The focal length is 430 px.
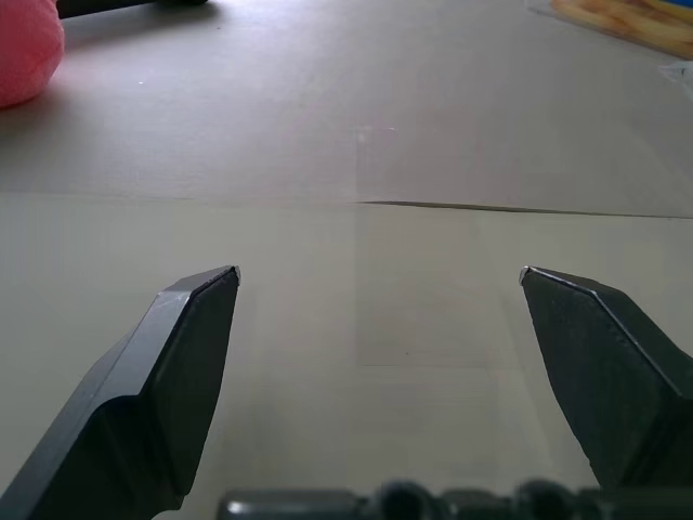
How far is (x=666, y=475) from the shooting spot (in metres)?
0.061

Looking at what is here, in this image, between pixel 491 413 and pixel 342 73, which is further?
pixel 342 73

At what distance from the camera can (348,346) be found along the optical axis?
0.376 ft

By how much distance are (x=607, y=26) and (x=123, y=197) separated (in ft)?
1.158

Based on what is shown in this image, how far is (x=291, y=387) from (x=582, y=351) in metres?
0.064

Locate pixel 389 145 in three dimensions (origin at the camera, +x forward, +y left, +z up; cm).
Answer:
(18.3, -1.9, 5.0)

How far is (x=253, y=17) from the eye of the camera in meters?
0.281

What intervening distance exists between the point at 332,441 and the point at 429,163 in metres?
0.120

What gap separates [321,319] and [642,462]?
78 millimetres

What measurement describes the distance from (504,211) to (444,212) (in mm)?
23

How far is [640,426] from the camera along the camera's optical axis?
63mm

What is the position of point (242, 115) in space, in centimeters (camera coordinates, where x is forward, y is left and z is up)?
(19.4, 4.7, 6.7)

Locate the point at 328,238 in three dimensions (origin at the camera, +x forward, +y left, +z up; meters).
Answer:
(0.142, 0.006, 0.008)

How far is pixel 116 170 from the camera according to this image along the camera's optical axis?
161 mm

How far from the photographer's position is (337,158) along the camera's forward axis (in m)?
0.174

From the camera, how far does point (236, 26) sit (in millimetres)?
269

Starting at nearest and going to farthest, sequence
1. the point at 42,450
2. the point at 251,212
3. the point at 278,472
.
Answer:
the point at 42,450, the point at 278,472, the point at 251,212

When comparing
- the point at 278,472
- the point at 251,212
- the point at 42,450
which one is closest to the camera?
the point at 42,450

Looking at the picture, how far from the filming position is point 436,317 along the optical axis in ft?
0.397

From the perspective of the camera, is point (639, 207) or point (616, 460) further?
point (639, 207)

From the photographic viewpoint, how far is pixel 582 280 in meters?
0.085

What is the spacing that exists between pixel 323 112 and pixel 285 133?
0.087 feet

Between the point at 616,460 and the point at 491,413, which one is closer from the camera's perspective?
the point at 616,460
